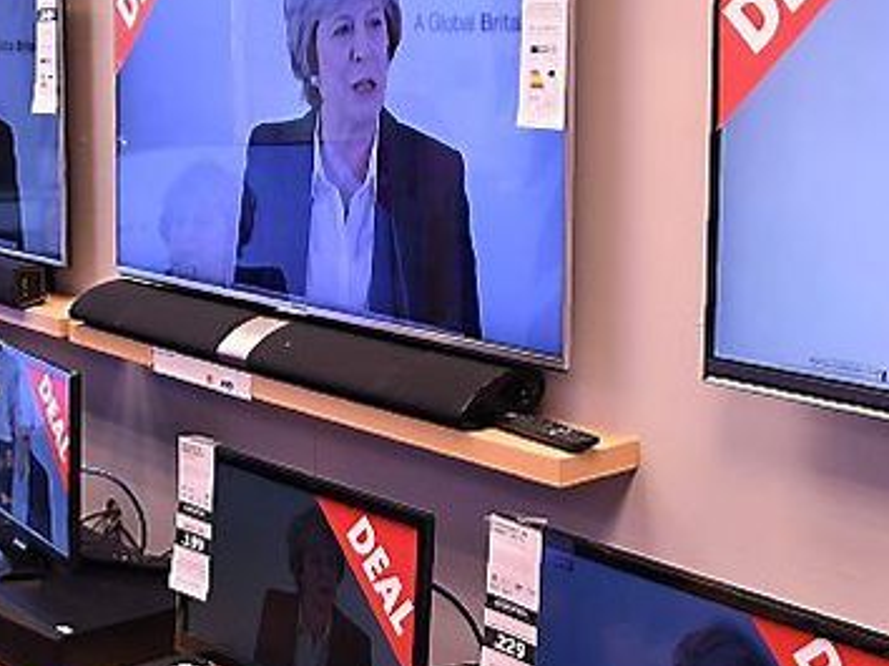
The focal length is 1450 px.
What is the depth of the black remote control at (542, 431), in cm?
190.2
